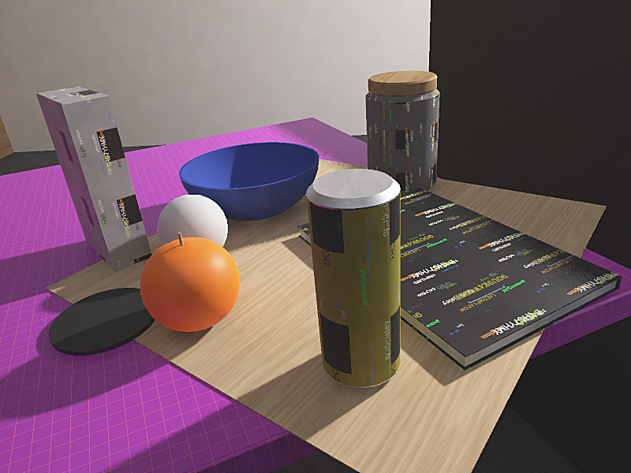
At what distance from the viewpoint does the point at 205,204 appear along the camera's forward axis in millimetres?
452

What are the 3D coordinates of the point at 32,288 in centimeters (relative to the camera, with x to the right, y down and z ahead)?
(-27.1, 5.0, 46.3)

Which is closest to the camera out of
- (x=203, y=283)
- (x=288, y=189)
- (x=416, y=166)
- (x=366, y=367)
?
(x=366, y=367)

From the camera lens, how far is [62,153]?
1.528 ft

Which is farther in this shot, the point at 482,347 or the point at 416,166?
the point at 416,166

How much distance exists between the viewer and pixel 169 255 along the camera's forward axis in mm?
352

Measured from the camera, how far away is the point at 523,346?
13.22 inches

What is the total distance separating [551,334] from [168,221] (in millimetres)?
334

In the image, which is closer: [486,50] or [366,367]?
[366,367]

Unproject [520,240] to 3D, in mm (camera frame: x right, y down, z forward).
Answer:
(188, 4, 441)

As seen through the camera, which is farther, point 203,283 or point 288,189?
point 288,189

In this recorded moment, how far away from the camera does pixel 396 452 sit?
26.9 cm

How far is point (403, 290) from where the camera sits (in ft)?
1.27

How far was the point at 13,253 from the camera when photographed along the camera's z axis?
0.53 m

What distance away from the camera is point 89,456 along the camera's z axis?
28.5cm

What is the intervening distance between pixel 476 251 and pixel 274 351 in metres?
0.20

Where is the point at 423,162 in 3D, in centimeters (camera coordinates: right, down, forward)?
(12.5, -8.7, 56.1)

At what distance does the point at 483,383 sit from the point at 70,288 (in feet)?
1.22

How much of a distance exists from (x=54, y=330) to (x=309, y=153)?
0.34 metres

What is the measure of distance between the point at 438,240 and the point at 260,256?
173mm

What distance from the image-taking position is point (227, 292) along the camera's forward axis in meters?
0.36

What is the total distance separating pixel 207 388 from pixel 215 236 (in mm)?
163

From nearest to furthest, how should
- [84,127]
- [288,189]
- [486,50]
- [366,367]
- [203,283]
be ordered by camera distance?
1. [366,367]
2. [203,283]
3. [84,127]
4. [288,189]
5. [486,50]
